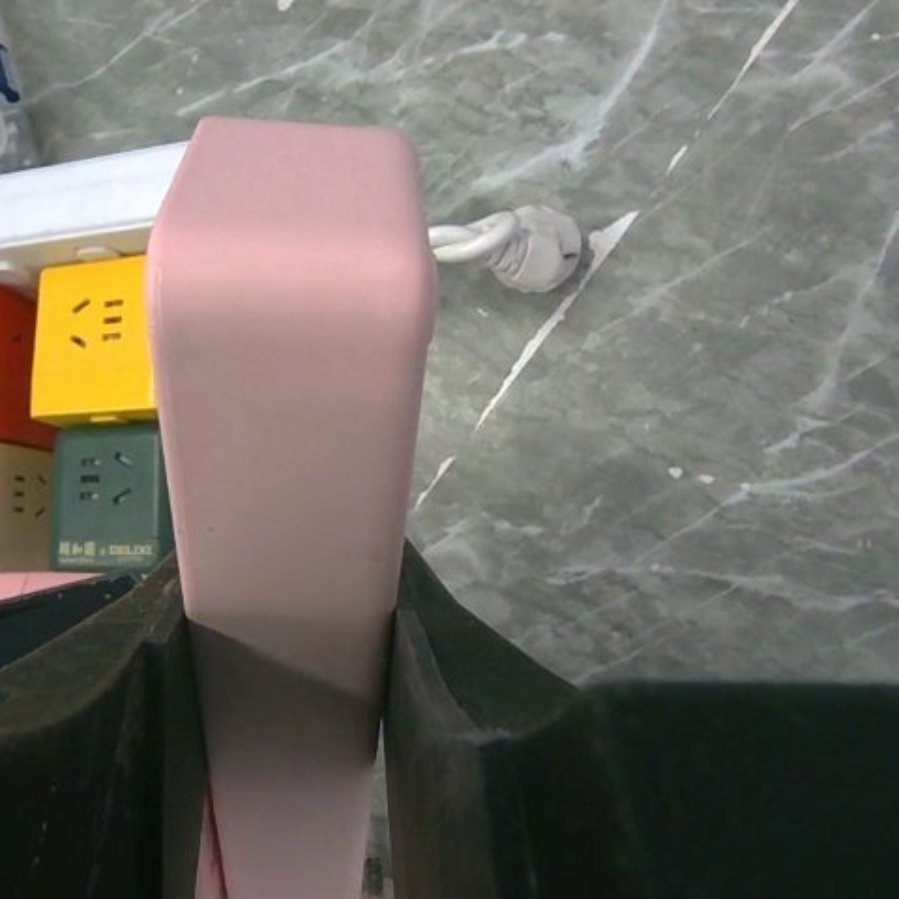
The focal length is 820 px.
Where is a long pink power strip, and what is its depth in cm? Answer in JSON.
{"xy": [289, 253], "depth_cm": 7.6}
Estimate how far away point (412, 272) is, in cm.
7.7
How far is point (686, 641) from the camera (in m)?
0.293
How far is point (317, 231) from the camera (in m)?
0.077
